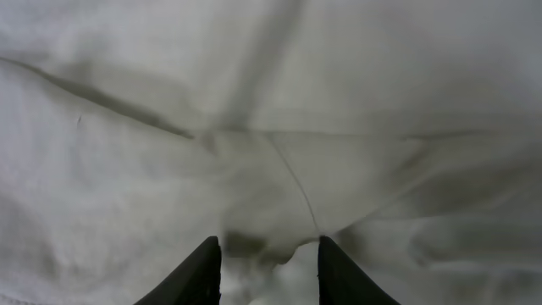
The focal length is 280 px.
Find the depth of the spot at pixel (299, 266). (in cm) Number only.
12
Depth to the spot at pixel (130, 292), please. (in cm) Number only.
12
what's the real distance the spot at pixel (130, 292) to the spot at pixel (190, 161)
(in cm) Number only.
7
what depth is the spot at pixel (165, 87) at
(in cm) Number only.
11
